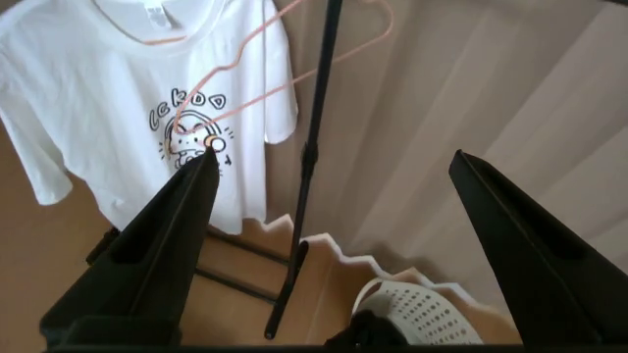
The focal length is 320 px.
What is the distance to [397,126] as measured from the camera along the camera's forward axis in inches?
29.95

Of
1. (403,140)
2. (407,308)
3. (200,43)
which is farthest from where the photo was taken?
(407,308)

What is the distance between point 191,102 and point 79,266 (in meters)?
0.928

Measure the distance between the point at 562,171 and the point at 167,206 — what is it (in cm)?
82.8

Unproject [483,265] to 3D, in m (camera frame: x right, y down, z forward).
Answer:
(0.572, 0.302, 1.049)

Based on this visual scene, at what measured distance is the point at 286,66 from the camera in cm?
65.0

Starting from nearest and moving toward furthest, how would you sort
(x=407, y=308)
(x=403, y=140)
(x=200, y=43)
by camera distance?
(x=200, y=43) < (x=403, y=140) < (x=407, y=308)

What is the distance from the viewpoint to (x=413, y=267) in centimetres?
122.9

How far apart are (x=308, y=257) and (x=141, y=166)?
812 mm

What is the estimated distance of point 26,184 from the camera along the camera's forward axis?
1334mm

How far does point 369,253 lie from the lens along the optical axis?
4.206ft

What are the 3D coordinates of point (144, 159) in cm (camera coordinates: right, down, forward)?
(-35.7, -3.3, 67.3)

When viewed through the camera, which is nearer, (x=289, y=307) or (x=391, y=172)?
(x=391, y=172)

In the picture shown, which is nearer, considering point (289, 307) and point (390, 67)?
point (390, 67)

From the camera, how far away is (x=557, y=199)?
741 mm

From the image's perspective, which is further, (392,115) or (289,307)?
(289,307)

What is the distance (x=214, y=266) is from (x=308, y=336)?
0.447 metres

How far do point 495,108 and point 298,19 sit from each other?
17.18 inches

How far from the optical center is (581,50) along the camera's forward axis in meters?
0.503

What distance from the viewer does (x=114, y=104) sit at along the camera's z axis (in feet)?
1.842

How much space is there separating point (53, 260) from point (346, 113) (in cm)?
120.4

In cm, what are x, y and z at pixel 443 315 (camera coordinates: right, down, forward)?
(41.6, 44.6, 99.6)

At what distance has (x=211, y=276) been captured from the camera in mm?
1209
